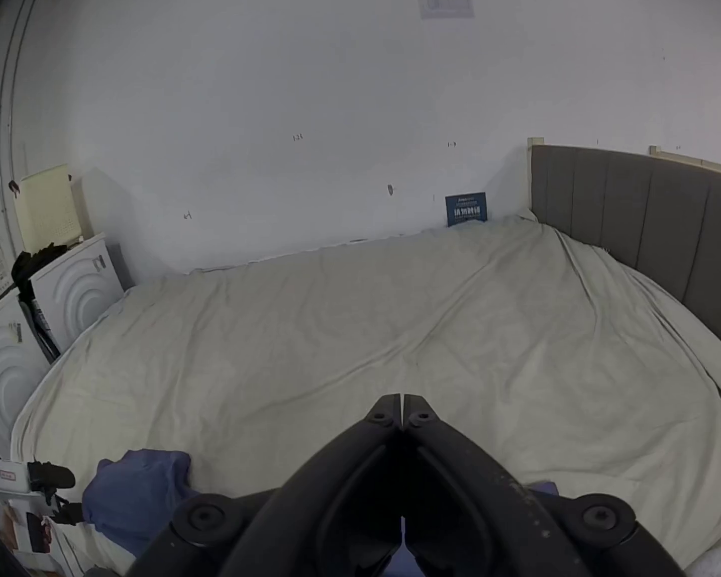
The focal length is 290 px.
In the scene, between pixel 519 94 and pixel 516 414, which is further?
pixel 519 94

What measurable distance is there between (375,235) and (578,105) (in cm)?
111.5

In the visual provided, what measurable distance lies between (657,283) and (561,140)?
888 millimetres

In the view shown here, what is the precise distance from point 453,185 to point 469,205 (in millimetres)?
110

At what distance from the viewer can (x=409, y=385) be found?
0.420 meters

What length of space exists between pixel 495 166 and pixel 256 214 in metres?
1.038

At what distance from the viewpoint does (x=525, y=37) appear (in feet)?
2.373

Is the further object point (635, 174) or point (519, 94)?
point (519, 94)

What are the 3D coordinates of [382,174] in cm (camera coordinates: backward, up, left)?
(-107.5, 45.5, -7.9)

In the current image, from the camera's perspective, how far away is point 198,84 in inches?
36.52

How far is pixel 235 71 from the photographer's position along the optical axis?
35.54 inches

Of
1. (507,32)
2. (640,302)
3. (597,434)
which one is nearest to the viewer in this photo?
(597,434)

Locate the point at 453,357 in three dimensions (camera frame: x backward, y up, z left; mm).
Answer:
(-446, -115, -151)

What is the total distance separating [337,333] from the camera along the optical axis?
57.7 centimetres

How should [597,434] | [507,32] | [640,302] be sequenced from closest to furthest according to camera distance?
[597,434], [640,302], [507,32]

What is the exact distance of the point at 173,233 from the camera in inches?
49.59

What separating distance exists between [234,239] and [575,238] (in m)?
1.357

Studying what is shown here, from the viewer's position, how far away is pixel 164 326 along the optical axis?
2.497ft

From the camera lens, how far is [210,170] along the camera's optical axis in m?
1.107

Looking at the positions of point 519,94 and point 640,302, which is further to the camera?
point 519,94

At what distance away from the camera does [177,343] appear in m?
0.660

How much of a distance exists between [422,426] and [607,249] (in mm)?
761

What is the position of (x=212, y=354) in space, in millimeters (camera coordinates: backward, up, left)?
(-592, -149, 339)
